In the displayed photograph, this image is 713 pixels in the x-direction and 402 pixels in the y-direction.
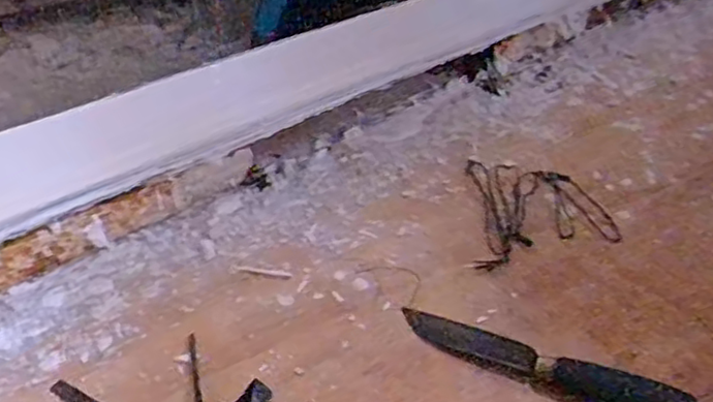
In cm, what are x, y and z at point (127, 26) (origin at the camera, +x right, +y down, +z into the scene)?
(-78.5, -59.7, 236.6)

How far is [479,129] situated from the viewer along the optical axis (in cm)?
74.6

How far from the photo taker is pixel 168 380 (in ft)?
1.563

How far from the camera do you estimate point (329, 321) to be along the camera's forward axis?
20.77 inches

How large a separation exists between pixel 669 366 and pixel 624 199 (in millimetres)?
210

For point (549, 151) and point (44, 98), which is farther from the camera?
point (44, 98)

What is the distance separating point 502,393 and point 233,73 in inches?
21.38

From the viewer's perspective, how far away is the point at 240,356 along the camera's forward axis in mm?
496

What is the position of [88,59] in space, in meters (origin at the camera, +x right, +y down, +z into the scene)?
(-0.858, -0.452, 2.203)

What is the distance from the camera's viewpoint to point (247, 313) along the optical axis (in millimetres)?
528

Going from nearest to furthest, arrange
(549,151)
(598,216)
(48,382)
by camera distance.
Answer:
(48,382) → (598,216) → (549,151)

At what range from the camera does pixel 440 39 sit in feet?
2.869

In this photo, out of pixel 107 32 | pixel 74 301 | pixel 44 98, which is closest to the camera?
pixel 74 301

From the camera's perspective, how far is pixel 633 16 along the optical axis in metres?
1.006

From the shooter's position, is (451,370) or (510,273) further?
(510,273)

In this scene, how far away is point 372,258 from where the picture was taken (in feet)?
1.931

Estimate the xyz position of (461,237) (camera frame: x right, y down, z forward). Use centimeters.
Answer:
(9.4, 3.3, 61.9)

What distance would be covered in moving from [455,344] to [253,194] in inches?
9.38

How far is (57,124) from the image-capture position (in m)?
0.748

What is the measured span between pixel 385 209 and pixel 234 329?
0.193m

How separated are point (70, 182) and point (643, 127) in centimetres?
65.1

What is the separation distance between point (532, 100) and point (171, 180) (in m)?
0.442
